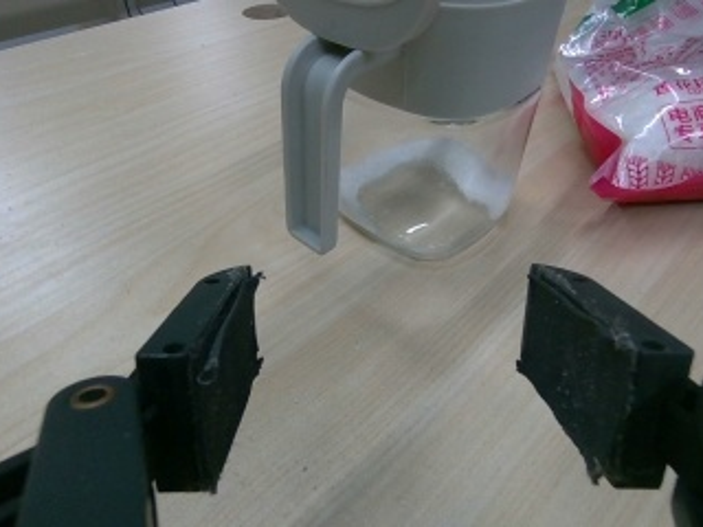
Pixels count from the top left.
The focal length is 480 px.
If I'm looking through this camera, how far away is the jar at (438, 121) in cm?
16.3 centimeters.
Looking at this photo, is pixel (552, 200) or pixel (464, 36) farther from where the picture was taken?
Pixel (552, 200).
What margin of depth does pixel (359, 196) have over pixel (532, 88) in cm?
3.4 centimeters.
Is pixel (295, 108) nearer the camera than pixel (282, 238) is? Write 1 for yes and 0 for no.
1
